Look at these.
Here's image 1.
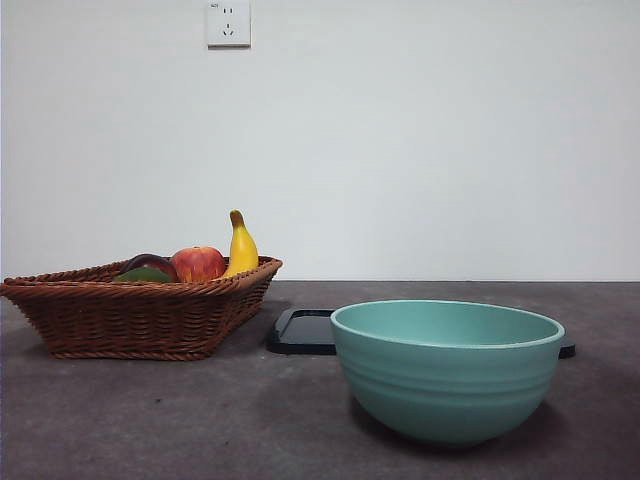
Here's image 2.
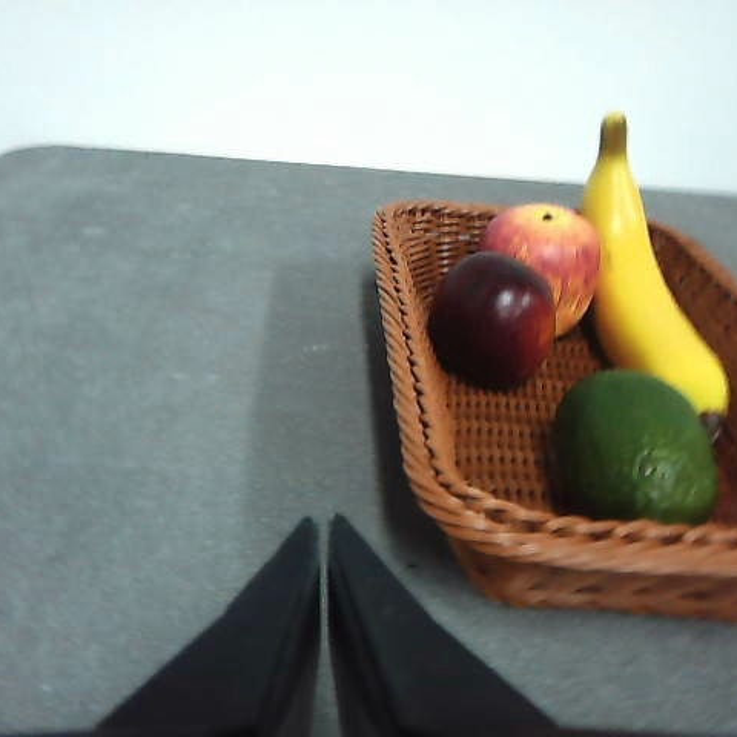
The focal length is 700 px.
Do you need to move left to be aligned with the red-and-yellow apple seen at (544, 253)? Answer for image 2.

No

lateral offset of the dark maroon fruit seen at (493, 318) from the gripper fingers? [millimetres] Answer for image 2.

79 mm right

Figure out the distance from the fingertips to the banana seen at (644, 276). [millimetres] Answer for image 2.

318 mm

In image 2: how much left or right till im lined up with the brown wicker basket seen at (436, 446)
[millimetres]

36 mm right

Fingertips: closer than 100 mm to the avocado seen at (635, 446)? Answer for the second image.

No

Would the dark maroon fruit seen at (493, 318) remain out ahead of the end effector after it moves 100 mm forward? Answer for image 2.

Yes

